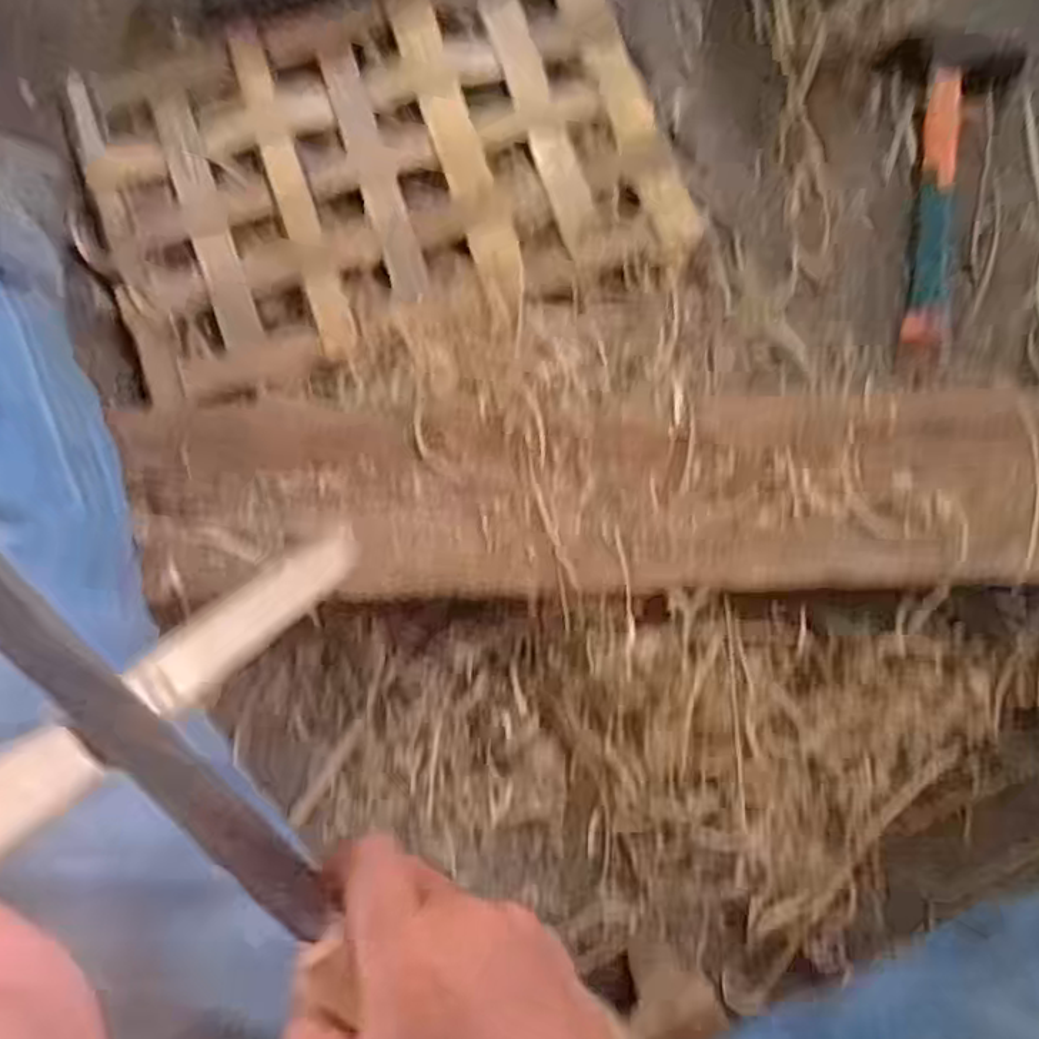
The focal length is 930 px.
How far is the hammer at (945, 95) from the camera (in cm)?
59.8
